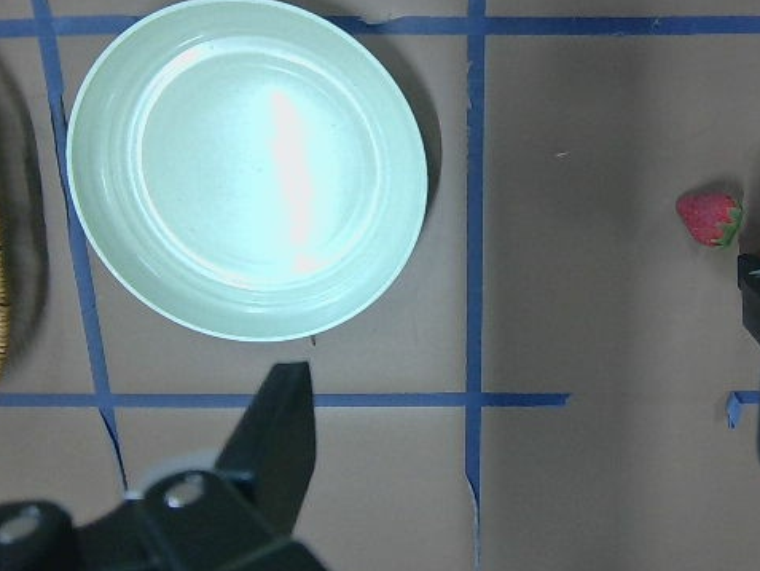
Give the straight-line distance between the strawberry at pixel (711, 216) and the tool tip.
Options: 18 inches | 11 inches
11 inches
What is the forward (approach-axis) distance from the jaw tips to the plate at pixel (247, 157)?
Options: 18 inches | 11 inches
11 inches
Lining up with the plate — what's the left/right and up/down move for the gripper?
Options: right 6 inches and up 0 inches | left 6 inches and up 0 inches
left 6 inches and up 0 inches
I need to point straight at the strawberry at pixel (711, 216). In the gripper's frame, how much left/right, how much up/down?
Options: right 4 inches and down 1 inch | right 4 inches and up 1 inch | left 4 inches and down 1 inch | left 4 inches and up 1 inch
right 4 inches and down 1 inch
